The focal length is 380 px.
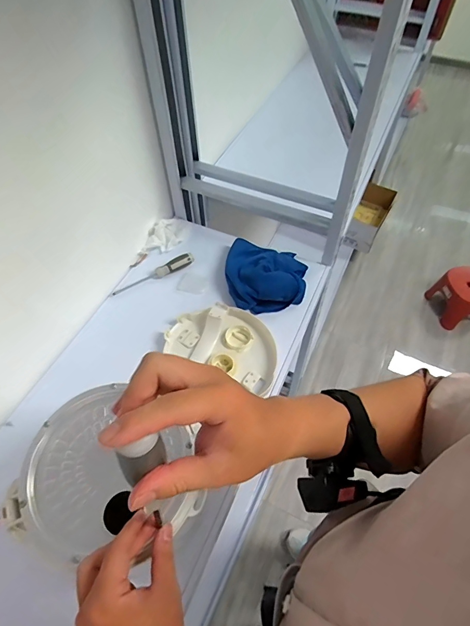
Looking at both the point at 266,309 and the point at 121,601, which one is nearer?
the point at 121,601

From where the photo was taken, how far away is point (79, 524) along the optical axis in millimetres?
405

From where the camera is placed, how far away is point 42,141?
27.05 inches

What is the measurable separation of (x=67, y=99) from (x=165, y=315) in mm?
426

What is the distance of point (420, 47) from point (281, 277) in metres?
1.906

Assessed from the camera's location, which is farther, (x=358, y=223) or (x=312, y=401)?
(x=358, y=223)

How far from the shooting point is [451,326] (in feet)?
6.311

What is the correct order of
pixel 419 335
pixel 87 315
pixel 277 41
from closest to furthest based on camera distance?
pixel 277 41, pixel 87 315, pixel 419 335

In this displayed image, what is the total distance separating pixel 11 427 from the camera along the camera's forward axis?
2.163ft

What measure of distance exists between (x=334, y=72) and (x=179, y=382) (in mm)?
569

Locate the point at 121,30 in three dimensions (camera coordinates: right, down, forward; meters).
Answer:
(-0.186, -0.466, 0.625)

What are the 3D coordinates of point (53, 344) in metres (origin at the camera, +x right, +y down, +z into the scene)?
(-0.353, 0.062, 0.749)

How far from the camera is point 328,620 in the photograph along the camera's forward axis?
0.292m

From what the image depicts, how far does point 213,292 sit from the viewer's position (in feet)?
2.675

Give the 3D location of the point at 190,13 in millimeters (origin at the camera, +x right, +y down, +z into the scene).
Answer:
(-80, -540, 678)

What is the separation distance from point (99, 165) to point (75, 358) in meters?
0.384

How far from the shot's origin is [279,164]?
89.9 centimetres

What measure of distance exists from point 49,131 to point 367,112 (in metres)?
0.547

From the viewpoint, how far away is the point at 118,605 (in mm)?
317

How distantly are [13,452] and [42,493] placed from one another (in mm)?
280

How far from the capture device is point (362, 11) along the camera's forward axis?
5.735 feet

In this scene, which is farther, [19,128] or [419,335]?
[419,335]

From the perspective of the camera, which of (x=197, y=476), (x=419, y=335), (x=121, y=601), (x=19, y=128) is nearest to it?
(x=197, y=476)
